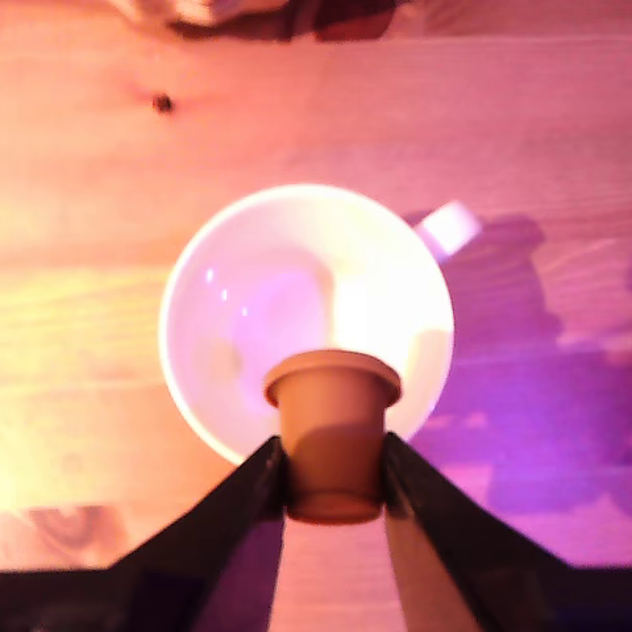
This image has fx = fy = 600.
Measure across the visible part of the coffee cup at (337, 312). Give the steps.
Real size ≈ 8.1 cm
Opposite edges: (160, 340), (447, 295)
Size in the image = √((447 - 160)² + (340 - 295)²) = 291 px
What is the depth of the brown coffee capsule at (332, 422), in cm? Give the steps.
Real size ≈ 3.3 cm
Opposite edges: (332, 349), (332, 523)
Size in the image = 523 - 349 = 174 px
Distance from the camera = focal length · real size / size in the image = 600 · 3.3 / 174 = 11.4 cm
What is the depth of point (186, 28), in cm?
26.2
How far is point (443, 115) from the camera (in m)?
0.26
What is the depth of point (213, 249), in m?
0.18
